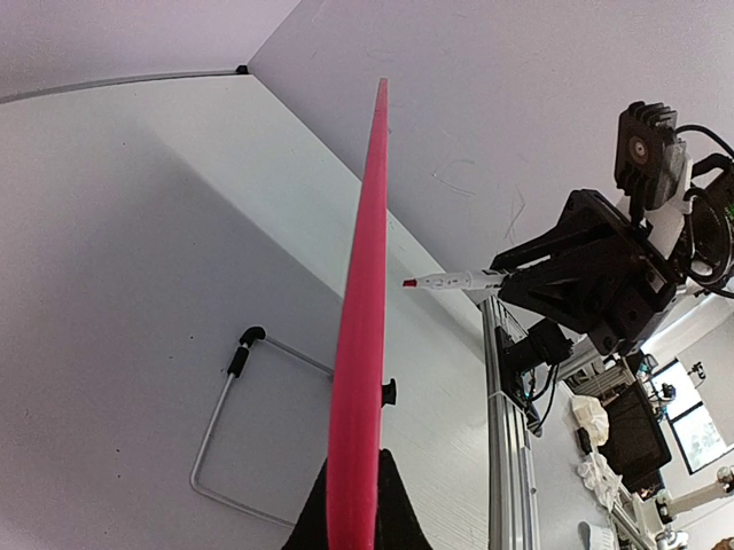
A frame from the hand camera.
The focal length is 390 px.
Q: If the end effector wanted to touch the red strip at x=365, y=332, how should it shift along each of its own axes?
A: 0.1 in right / 2.1 in up / 0.5 in back.
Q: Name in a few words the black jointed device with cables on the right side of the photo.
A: a robot gripper
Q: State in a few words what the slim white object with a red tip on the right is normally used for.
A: writing or drawing
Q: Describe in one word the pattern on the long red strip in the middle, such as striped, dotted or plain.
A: plain
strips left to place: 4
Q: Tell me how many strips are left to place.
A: There are 4 strips left to place.
